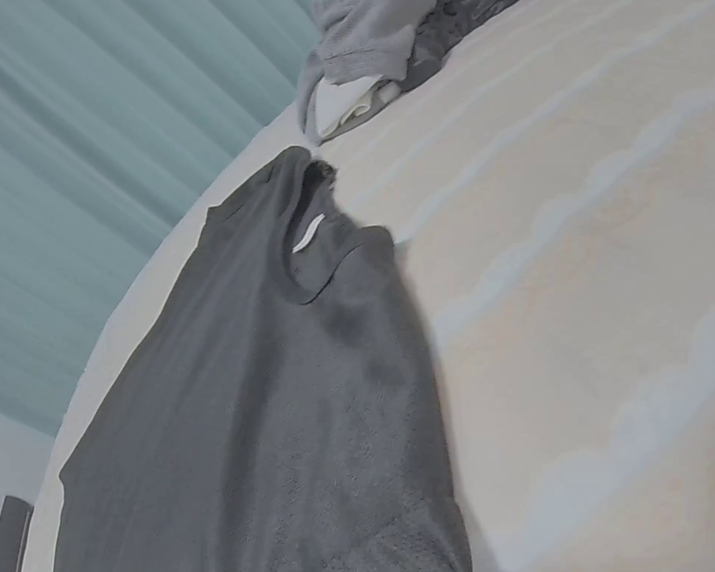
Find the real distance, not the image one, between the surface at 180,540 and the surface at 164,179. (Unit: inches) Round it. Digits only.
67
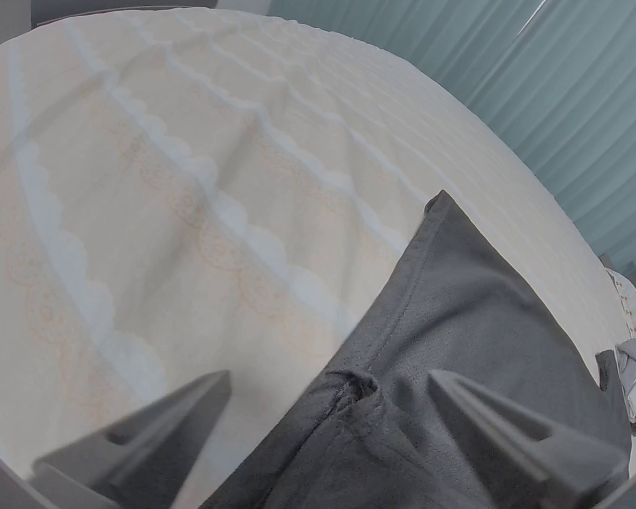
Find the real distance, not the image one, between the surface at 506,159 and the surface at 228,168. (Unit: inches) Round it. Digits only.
33
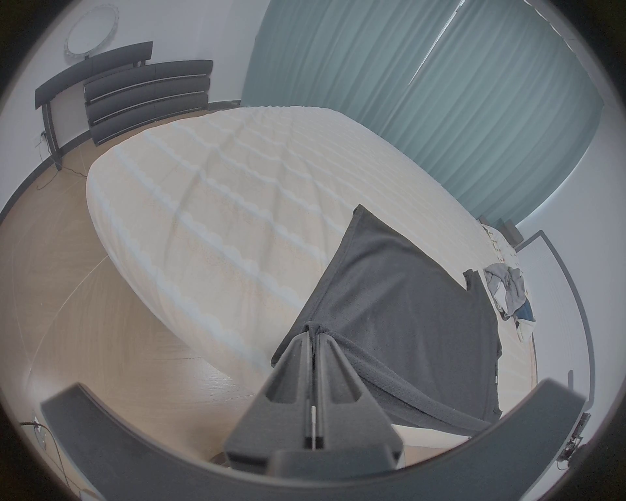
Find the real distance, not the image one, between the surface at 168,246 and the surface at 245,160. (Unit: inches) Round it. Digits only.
9
